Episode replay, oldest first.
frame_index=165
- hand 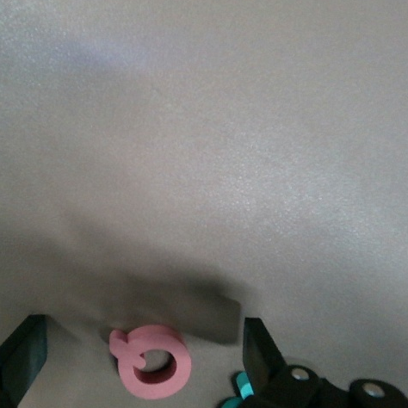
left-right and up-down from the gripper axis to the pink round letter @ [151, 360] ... Right 0.1 inches; down 0.2 inches.
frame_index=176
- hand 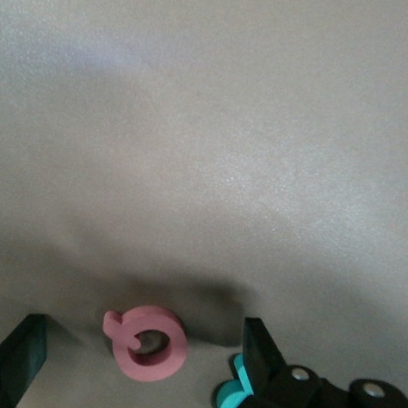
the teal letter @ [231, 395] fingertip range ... 1.9 inches.
